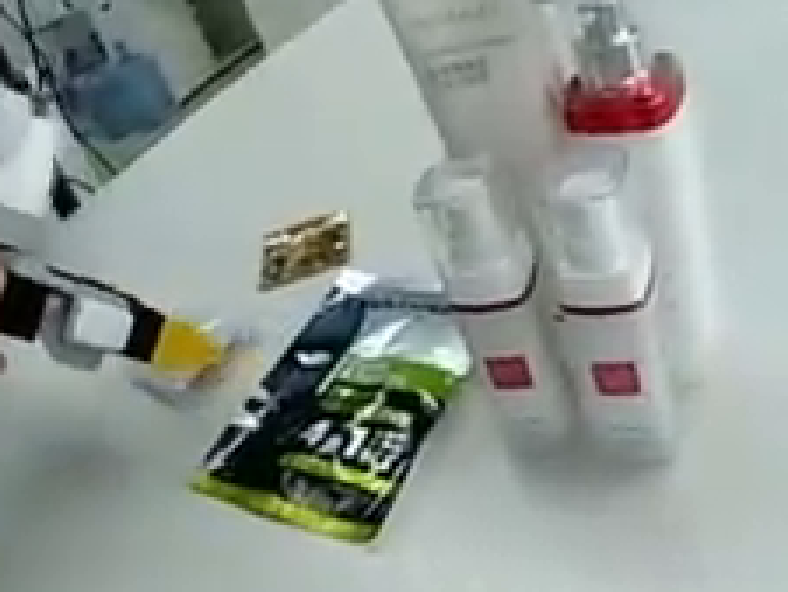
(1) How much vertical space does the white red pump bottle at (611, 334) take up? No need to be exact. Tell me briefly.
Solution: I'd say 0.12 m.
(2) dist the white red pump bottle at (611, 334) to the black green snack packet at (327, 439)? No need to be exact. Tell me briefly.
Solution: The distance is about 0.15 m.
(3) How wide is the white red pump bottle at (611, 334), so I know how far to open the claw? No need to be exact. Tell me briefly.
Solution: Just about 0.03 m.
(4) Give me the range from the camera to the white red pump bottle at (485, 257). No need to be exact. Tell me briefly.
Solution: The depth is 0.23 m.
